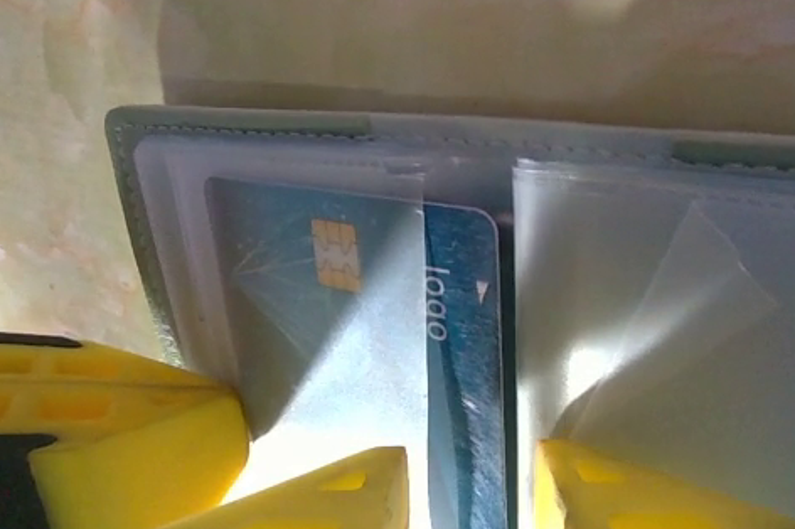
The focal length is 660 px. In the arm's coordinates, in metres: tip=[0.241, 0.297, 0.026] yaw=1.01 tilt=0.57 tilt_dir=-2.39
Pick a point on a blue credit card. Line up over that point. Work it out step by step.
Blue credit card: at (464, 319)
Spot straight below the gripper: (488, 456)
Gap right in the picture ≈ -0.003 m
Gap up in the picture ≈ 0.022 m
Picture right, in the arm's axes = (cos(yaw), sin(yaw)) = (cos(1.01), sin(1.01)) = (0.532, 0.847)
Picture up, in the arm's axes = (-sin(yaw), cos(yaw)) = (-0.847, 0.532)
Move = gap right × picture right + gap up × picture up = -0.003 × (0.532, 0.847) + 0.022 × (-0.847, 0.532) = (-0.020, 0.009) m
Goal = tip + move = (0.241, 0.297) + (-0.020, 0.009) = (0.221, 0.306) m
Length of the move = √((-0.020)² + 0.009²) = 0.022 m
Already lined up (within 0.02 m)? 0.022 ≥ 0.02, so no
